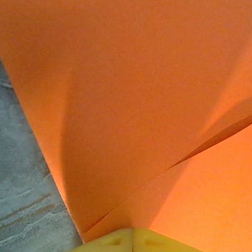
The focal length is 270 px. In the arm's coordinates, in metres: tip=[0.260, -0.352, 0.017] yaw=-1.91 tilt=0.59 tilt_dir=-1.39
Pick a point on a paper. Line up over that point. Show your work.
Paper: at (130, 94)
Spot straight below the gripper: (129, 242)
Gap right in the picture ~ -0.001 m
Gap up in the picture ~ 0.051 m
Picture right, in the arm's axes = (cos(yaw), sin(yaw)) = (cos(-1.91), sin(-1.91)) = (-0.333, -0.943)
Picture up, in the arm's axes = (-sin(yaw), cos(yaw)) = (0.943, -0.333)
Move = gap right * picture right + gap up * picture up = -0.001 * (-0.333, -0.943) + 0.051 * (0.943, -0.333) = (0.048, -0.016) m
New position = tip + move = (0.260, -0.352) + (0.048, -0.016) = (0.308, -0.368) m
Distance to move = sqrt(0.048**2 + (-0.016)**2) = 0.051 m
Lined up already (within 0.02 m)? 0.051 >= 0.02, so no
